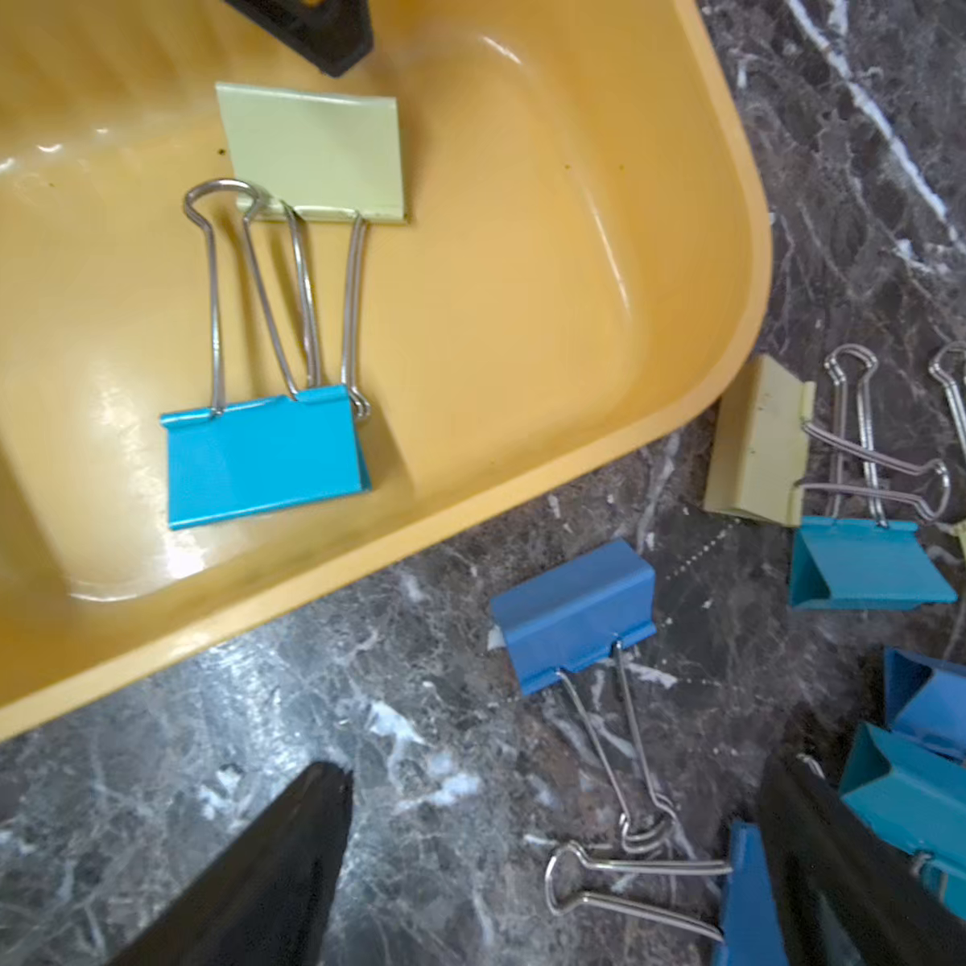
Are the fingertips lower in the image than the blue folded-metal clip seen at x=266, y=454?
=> Yes.
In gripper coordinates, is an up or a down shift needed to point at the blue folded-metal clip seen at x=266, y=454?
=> Up.
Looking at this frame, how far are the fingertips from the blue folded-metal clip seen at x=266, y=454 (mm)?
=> About 115 mm.
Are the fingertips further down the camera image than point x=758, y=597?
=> Yes.
